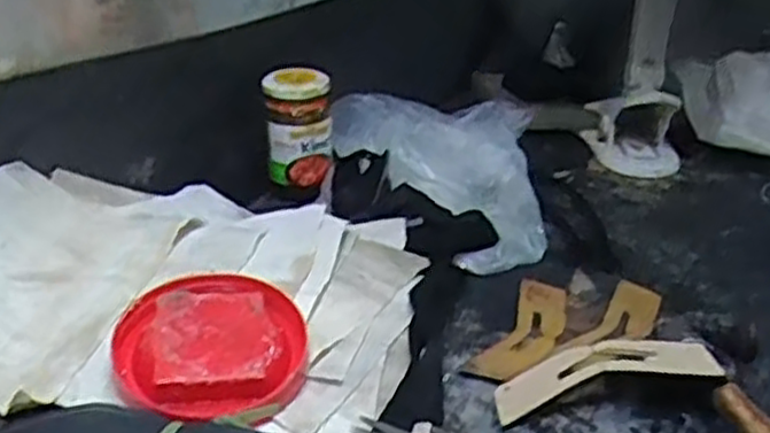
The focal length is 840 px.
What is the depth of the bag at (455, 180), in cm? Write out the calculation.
Opposite edges: (336, 155), (526, 155)
True span ≈ 17.3 cm
Span in pixels = 526 - 336 = 190 px
Distance = focal length * true span / span in pixels = 840 * 17.3 / 190 = 76.5 cm
